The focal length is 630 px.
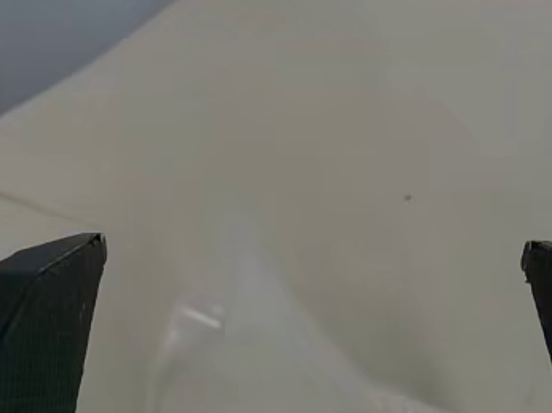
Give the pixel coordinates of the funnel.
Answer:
(276, 369)

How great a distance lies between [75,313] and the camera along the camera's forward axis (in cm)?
8.7

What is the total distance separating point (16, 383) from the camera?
0.07m

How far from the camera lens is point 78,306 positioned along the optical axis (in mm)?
89

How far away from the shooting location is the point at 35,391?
0.235 feet

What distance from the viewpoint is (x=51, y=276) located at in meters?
0.08

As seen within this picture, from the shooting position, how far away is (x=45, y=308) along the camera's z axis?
7.6cm

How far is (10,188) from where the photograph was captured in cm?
27.2

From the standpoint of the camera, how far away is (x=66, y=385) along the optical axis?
82mm
